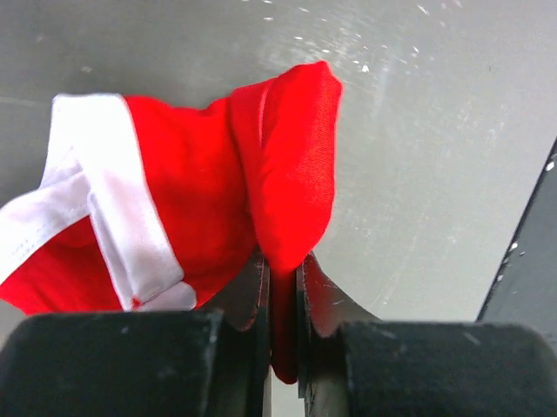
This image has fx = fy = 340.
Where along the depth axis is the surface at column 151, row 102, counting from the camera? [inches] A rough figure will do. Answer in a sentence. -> The surface at column 151, row 102 lies at roughly 5 inches from the camera.
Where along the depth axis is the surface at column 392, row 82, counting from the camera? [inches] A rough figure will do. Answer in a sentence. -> The surface at column 392, row 82 lies at roughly 7 inches from the camera.
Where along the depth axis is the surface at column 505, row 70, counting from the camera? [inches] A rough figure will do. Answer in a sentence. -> The surface at column 505, row 70 lies at roughly 7 inches from the camera.
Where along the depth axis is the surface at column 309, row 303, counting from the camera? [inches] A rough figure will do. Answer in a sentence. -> The surface at column 309, row 303 lies at roughly 3 inches from the camera.
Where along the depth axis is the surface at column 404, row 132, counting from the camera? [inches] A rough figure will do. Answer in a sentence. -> The surface at column 404, row 132 lies at roughly 7 inches from the camera.
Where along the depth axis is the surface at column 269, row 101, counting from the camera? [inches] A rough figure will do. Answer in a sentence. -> The surface at column 269, row 101 lies at roughly 4 inches from the camera.
